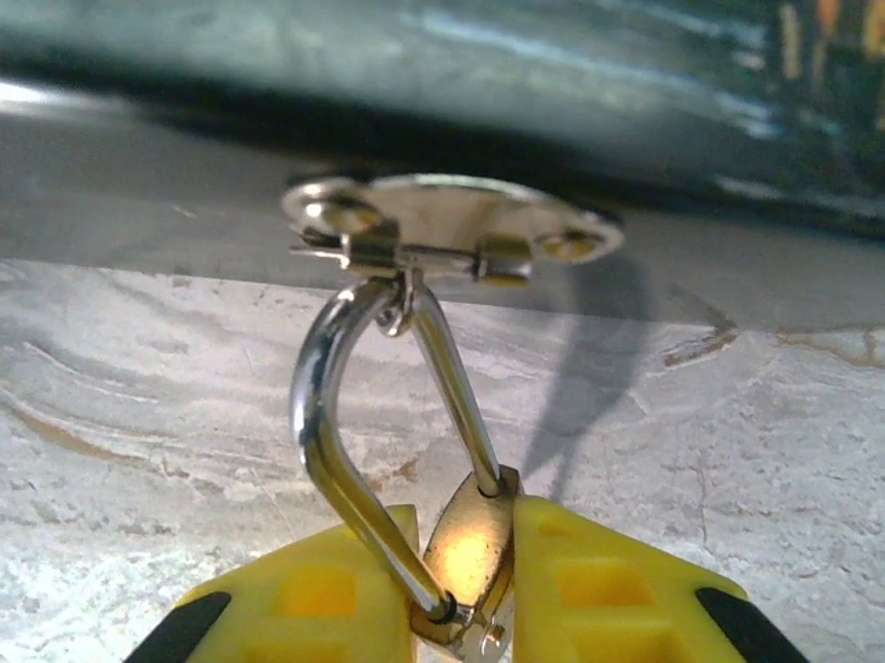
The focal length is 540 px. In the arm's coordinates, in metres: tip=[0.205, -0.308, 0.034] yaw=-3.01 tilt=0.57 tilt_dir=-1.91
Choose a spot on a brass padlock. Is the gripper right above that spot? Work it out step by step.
Brass padlock: at (470, 542)
Where the gripper would land: (456, 536)
Offset right in the image ≈ 0.001 m
Offset up in the image ≈ 0.000 m
Image right, in the arm's axes = (cos(yaw), sin(yaw)) = (cos(-3.01), sin(-3.01)) = (-0.991, -0.131)
Image up, in the arm's axes = (-sin(yaw), cos(yaw)) = (0.131, -0.991)
Move = offset right × image right + offset up × image up = 0.001 × (-0.991, -0.131) + 0.000 × (0.131, -0.991) = (-0.001, 0.000) m
Goal = tip + move = (0.205, -0.308) + (-0.001, 0.000) = (0.204, -0.308) m
Length of the move = √((-0.001)² + 0.000²) = 0.001 m
Lined up (within 0.02 m)? 0.001 < 0.02, so yes
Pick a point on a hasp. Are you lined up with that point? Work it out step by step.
Hasp: at (450, 228)
Where the gripper would land: (456, 536)
Offset right in the image ≈ -0.014 m
Offset up in the image ≈ 0.042 m
Image right, in the arm's axes = (cos(yaw), sin(yaw)) = (cos(-3.01), sin(-3.01)) = (-0.991, -0.131)
Image up, in the arm's axes = (-sin(yaw), cos(yaw)) = (0.131, -0.991)
Move = offset right × image right + offset up × image up = -0.014 × (-0.991, -0.131) + 0.042 × (0.131, -0.991) = (0.019, -0.040) m
Goal = tip + move = (0.205, -0.308) + (0.019, -0.040) = (0.224, -0.348) m
Length of the move = √(0.019² + (-0.040)²) = 0.044 m
Lined up (within 0.02 m)? 0.044 ≥ 0.02, so no
